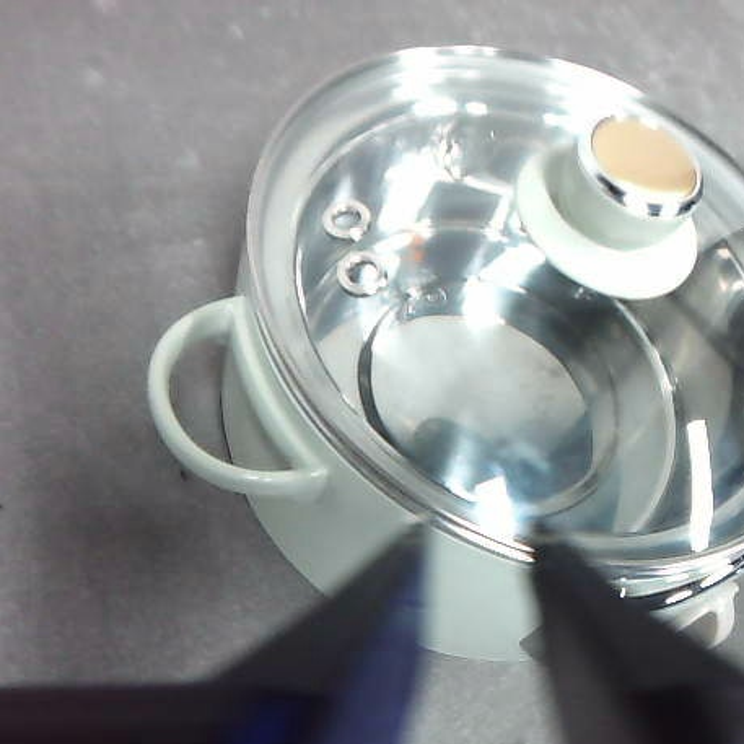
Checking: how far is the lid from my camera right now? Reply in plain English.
The distance from the camera to the lid is 40.5cm.
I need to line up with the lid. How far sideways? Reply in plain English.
For the fingers to line up with the lid, the hand should shift 3.8cm right.
